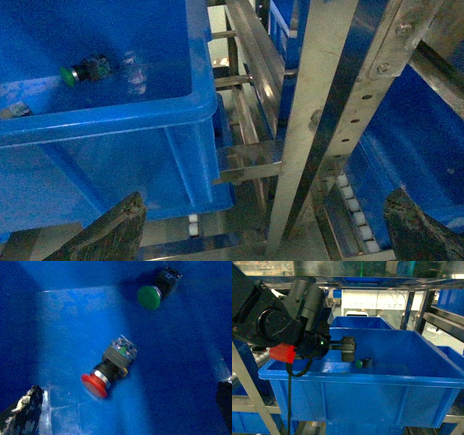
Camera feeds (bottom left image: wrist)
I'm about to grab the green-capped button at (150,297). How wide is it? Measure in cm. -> 3 cm
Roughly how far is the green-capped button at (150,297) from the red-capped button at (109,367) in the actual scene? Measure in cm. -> 12 cm
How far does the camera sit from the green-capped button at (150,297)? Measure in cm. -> 29 cm
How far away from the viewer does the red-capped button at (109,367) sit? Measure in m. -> 0.24 m
